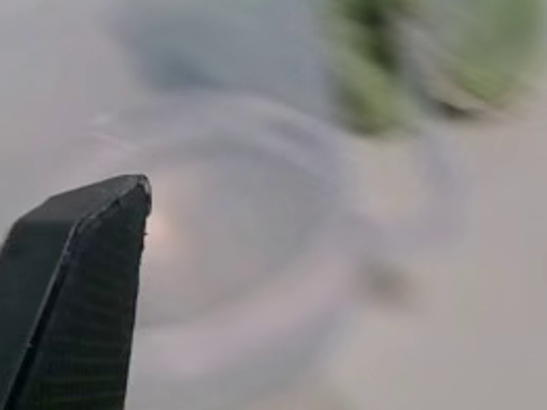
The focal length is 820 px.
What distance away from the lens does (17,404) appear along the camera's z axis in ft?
0.200

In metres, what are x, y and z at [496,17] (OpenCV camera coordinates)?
(0.070, -0.059, 0.253)

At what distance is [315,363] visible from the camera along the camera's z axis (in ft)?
0.656

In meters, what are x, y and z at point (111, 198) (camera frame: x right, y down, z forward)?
(-0.017, -0.001, 0.088)

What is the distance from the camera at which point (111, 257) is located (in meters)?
0.083

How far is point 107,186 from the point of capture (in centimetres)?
9.8

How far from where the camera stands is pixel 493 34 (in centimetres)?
25.0

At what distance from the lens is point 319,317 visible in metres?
0.209

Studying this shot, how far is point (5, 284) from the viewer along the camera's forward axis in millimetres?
70

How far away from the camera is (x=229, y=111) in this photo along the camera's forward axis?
0.914 feet

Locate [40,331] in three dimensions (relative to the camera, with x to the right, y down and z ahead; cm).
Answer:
(-1.9, 1.0, 6.6)

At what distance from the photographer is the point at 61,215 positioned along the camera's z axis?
81 millimetres
